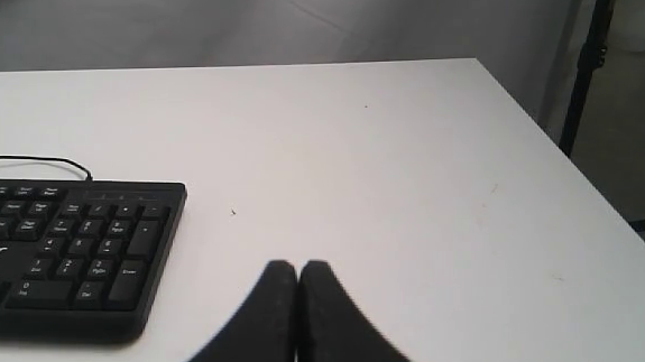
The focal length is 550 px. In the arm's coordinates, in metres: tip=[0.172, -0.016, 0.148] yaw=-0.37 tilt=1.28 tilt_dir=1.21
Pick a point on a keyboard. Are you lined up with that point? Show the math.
Keyboard: at (53, 261)
Where the gripper would land if lowered vertically: below the image
Error right in the image ≈ -0.151 m
Error up in the image ≈ 0.172 m
Image right, in the arm's axes = (cos(yaw), sin(yaw)) = (cos(-0.37), sin(-0.37)) = (0.932, -0.362)
Image up, in the arm's axes = (-sin(yaw), cos(yaw)) = (0.362, 0.932)
Move = error right × image right + error up × image up = -0.151 × (0.932, -0.362) + 0.172 × (0.362, 0.932) = (-0.078, 0.215) m
New position = tip + move = (0.172, -0.016) + (-0.078, 0.215) = (0.094, 0.199) m
Distance to move = √((-0.078)² + 0.215²) = 0.229 m
Lined up (within 0.02 m)? 0.229 ≥ 0.02, so no
